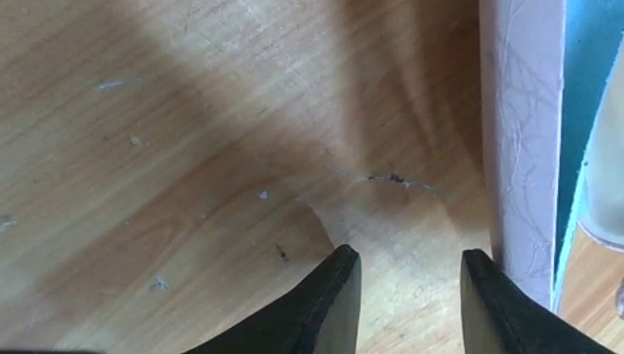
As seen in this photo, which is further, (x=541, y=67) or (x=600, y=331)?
(x=600, y=331)

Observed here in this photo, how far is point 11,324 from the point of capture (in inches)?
4.99

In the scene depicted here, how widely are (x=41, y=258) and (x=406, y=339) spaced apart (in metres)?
0.104

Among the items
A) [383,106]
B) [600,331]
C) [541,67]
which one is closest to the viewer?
[541,67]

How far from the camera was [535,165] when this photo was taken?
106 millimetres

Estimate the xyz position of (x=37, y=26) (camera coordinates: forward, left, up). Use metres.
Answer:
(0.107, 0.045, 0.025)

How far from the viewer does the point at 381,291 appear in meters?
0.168

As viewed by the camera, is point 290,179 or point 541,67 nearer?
point 541,67

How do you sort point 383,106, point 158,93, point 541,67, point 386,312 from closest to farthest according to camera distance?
point 541,67
point 158,93
point 383,106
point 386,312

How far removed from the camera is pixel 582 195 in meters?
0.186

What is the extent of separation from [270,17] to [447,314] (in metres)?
0.111

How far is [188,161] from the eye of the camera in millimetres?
128

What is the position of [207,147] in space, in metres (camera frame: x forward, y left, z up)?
(0.128, 0.021, 0.006)

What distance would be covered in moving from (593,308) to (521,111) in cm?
15.6

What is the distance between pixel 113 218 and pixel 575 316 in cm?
17.7

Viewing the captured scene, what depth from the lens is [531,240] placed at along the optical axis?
0.115 meters

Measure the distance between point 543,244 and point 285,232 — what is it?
61 millimetres

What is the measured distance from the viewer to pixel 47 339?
131 millimetres

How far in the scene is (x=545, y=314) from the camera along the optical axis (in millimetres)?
92

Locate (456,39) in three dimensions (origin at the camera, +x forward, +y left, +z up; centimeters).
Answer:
(14.3, -3.6, 3.4)

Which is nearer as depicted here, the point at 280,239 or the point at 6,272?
the point at 6,272

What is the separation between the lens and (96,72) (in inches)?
4.49

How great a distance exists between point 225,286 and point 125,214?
0.100 ft
